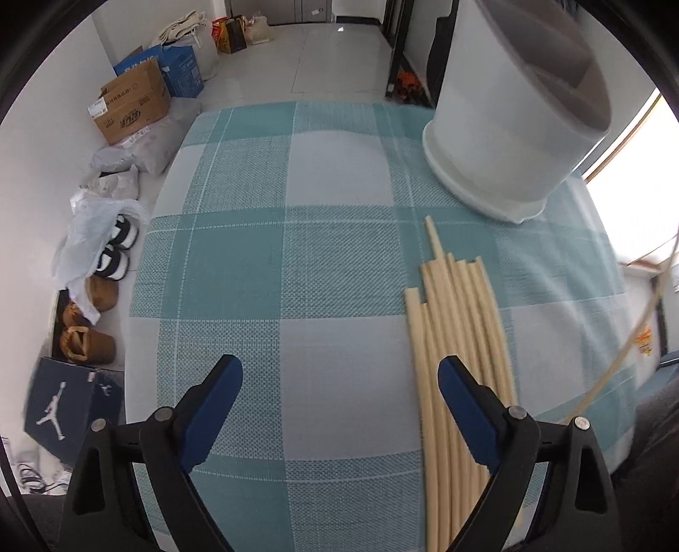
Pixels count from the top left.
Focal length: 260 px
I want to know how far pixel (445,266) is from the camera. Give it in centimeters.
Around 14.7 cm
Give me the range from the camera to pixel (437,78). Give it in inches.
Around 15.1 in
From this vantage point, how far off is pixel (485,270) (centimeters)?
Around 14.9 cm
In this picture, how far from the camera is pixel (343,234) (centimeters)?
Around 15.1 cm
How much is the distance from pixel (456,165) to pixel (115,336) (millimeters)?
Around 802 mm
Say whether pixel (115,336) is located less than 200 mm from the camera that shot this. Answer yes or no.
No
